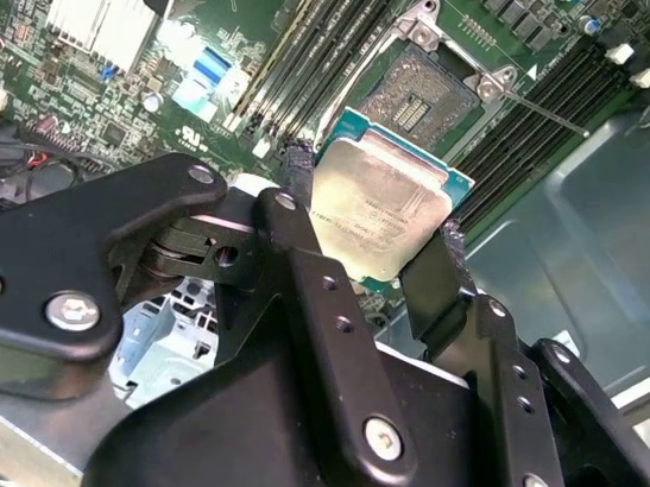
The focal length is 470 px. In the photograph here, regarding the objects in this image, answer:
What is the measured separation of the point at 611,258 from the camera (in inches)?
8.45

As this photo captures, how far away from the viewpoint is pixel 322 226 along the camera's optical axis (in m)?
0.15

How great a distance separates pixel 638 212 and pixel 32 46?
0.32 meters

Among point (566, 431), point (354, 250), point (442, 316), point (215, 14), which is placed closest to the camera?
point (566, 431)

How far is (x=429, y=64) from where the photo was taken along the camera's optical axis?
24.5 cm

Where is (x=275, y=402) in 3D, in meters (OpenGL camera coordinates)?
(-0.007, -0.023, -0.067)

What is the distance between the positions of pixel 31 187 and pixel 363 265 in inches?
9.82

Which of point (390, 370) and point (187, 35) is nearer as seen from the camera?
point (390, 370)

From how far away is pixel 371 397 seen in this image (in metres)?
0.07

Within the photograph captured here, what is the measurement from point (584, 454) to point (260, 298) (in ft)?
0.24

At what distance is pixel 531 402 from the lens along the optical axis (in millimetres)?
86

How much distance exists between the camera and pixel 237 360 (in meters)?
0.07

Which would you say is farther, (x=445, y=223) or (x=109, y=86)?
(x=109, y=86)

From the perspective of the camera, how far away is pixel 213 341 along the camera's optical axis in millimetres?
269

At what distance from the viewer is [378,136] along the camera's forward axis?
0.14 metres

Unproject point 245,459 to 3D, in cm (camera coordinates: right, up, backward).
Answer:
(-1.0, -2.6, -5.8)

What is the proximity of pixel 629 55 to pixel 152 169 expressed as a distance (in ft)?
0.76
